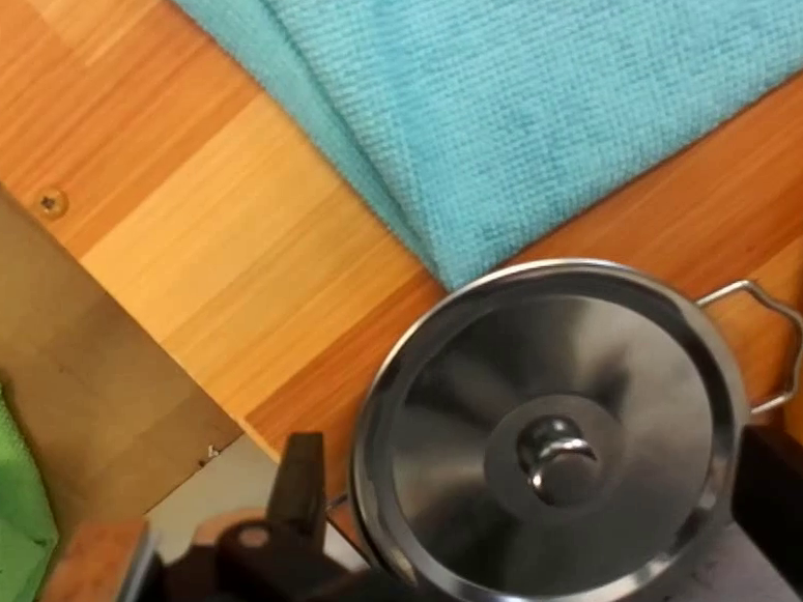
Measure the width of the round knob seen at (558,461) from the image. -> Width-wise, the round knob seen at (558,461) comes in at 0.019 metres.
